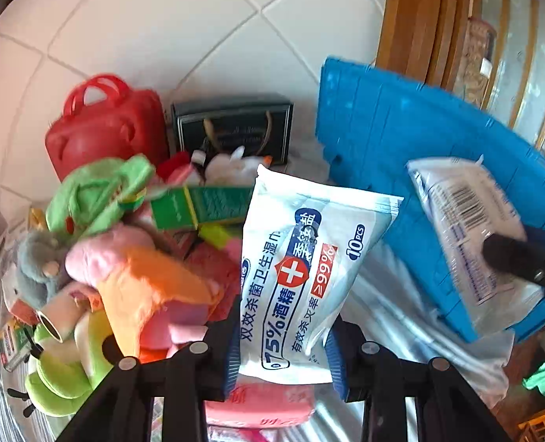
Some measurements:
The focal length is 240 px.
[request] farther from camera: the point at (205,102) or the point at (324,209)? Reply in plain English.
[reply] Between the point at (205,102) and the point at (324,209), the more distant from the lens is the point at (205,102).
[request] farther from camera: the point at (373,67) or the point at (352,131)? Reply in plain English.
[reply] Between the point at (373,67) and the point at (352,131), the more distant from the lens is the point at (352,131).
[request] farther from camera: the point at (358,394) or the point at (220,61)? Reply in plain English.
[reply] Between the point at (358,394) and the point at (220,61), the more distant from the lens is the point at (220,61).
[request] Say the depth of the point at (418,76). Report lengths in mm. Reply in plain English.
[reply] In camera coordinates, the point at (418,76) has a depth of 673mm.
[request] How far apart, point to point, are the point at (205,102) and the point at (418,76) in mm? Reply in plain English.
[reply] From the point at (205,102) to the point at (418,76) it is 775mm.
